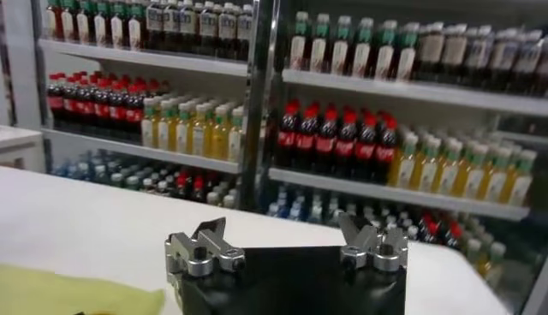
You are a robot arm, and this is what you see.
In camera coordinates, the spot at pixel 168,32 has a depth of 103.7 centimetres.
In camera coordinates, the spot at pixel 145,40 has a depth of 106.8 centimetres.
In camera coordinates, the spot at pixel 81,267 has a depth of 36.8 centimetres.
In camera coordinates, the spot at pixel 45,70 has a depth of 178.7 centimetres.
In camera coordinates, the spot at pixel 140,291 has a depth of 33.8 centimetres.
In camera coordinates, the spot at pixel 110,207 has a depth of 51.5 centimetres.
